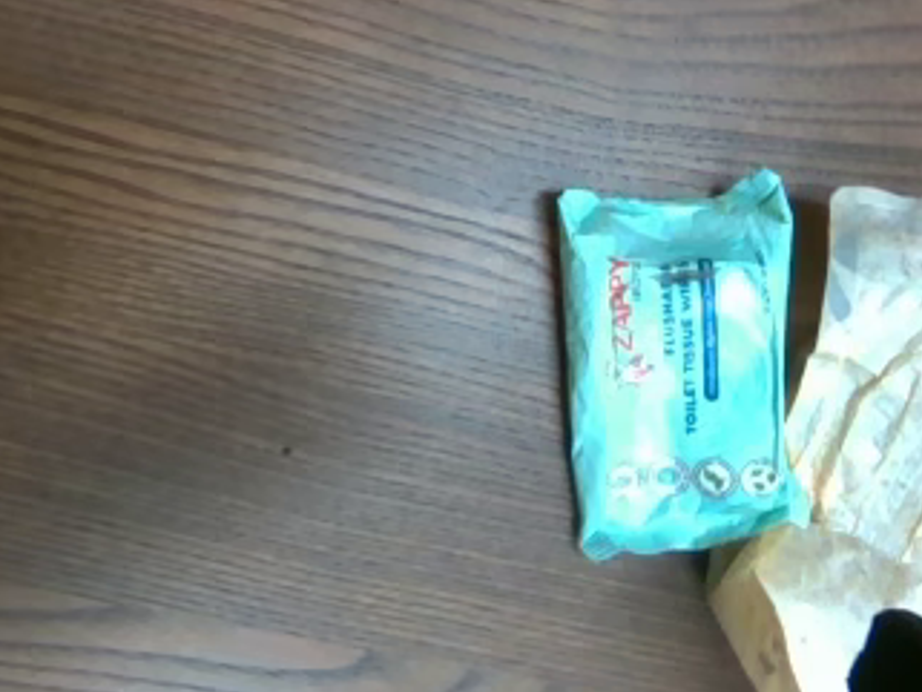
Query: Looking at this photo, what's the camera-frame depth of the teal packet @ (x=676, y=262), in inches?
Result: roughly 12.0 in
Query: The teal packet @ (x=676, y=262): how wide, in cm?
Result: roughly 6.9 cm
